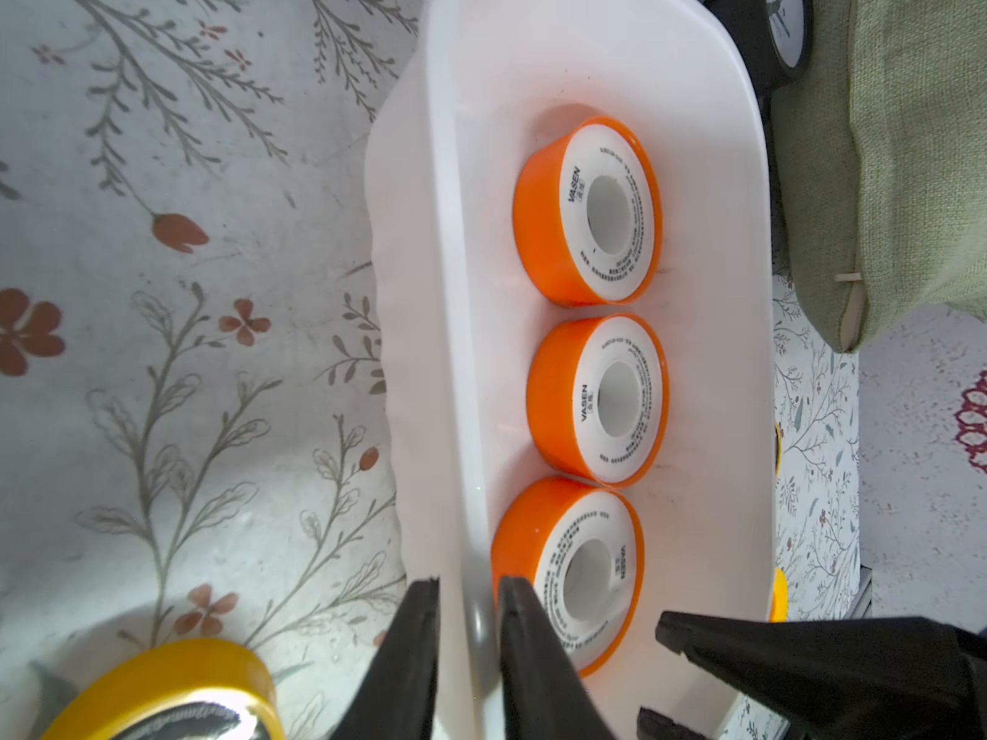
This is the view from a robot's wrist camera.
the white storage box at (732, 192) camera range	0.170 meters
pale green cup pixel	no pale green cup in view
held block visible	NO
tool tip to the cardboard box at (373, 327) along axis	not in the image
